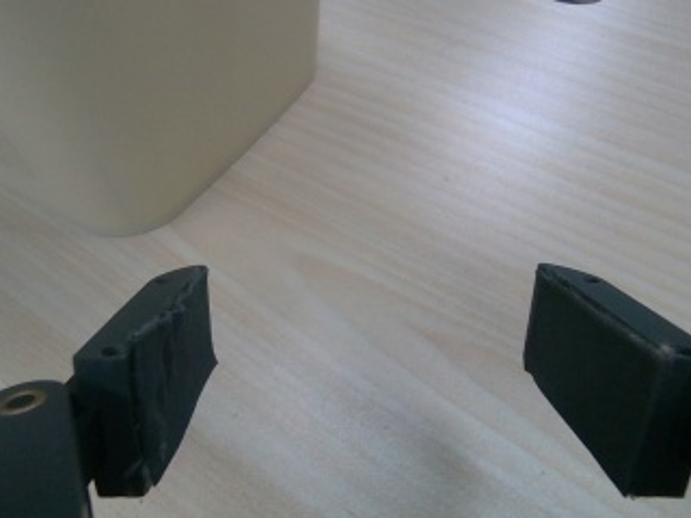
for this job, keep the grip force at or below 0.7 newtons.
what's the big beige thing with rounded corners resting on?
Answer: a pale wood-grain surface
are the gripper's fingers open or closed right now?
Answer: they're open, with a wide gap between them.
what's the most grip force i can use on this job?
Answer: 0.7 newtons
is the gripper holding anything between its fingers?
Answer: no, there's nothing between the fingers.
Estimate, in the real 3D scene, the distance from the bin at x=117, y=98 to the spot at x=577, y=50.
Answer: approx. 23.5 cm
